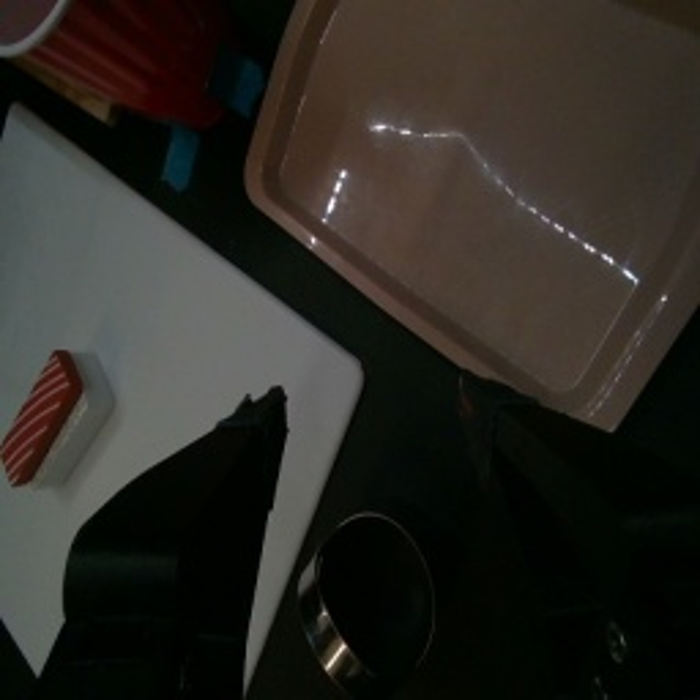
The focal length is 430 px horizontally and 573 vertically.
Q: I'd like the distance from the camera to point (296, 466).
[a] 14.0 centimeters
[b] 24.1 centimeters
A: b
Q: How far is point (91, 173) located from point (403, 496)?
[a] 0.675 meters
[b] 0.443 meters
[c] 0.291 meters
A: c
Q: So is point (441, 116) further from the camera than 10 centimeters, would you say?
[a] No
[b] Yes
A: b
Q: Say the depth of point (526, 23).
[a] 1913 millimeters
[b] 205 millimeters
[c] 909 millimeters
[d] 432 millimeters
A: b
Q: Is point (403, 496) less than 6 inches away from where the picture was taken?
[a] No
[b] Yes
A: a
